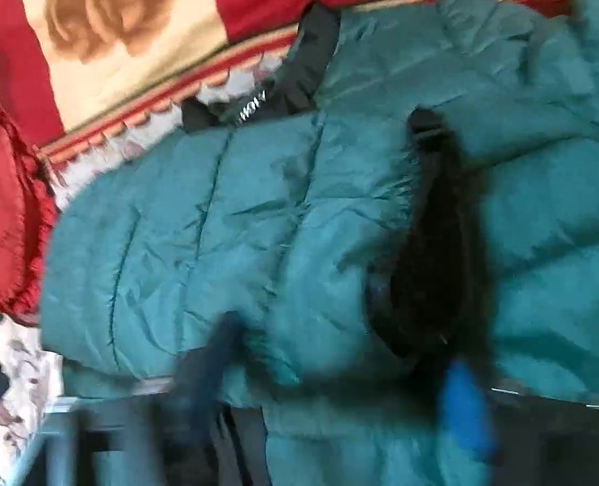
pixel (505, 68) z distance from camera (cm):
13.8
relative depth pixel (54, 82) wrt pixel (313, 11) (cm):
10.1
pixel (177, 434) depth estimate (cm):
6.4
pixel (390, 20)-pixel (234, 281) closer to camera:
pixel (234, 281)
